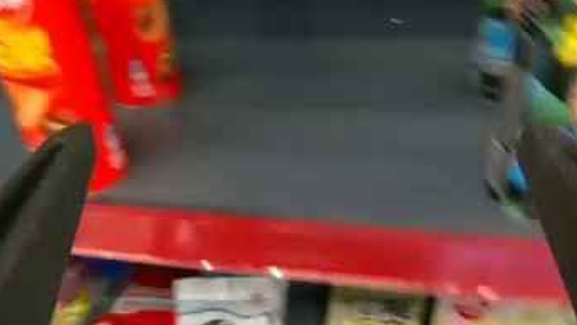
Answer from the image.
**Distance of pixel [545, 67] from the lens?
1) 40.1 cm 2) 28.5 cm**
2)

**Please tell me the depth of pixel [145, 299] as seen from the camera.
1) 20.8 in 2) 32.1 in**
2)

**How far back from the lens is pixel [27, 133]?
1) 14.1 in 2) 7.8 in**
1)

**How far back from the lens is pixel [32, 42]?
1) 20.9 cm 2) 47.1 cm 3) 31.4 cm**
3)

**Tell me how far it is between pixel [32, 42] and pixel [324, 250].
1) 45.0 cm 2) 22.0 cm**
2)

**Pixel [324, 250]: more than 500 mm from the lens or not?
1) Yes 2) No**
2)

